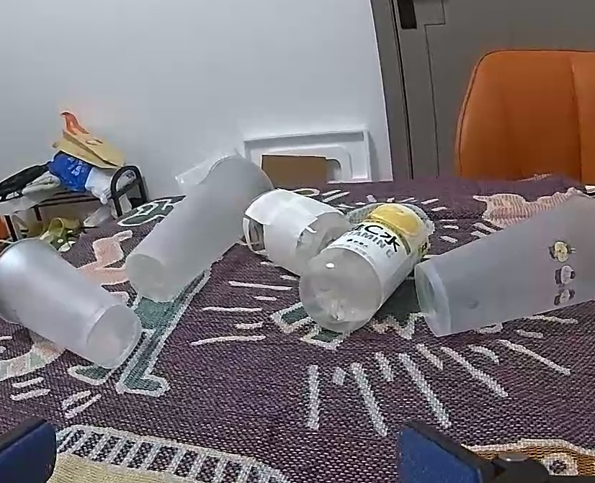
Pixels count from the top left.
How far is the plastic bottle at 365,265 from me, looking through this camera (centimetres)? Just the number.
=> 38.7
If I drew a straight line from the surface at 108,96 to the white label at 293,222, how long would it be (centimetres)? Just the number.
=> 180.6
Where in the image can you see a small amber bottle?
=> small amber bottle not found
